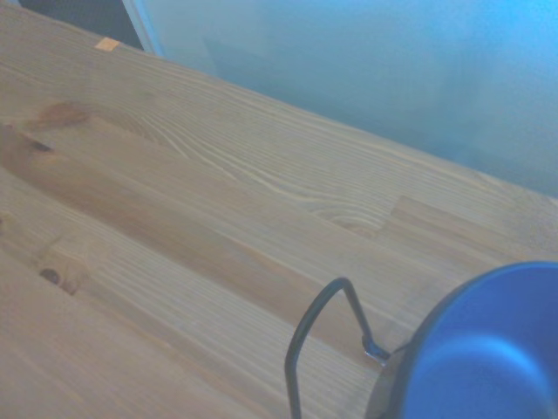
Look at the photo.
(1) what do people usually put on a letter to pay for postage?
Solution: A stamp
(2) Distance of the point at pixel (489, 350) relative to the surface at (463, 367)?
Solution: around 17mm
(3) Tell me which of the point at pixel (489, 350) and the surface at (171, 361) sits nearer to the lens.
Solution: the point at pixel (489, 350)
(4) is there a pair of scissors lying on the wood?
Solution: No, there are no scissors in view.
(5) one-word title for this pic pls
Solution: Tabletop
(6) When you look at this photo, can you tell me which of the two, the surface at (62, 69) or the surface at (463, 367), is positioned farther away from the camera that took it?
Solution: the surface at (62, 69)
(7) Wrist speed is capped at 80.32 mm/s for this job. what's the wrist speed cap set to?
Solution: The wrist speed cap is 80.32 mm/s.
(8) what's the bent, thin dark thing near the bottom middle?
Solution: It looks like a wire handle on the side of a round metal container.
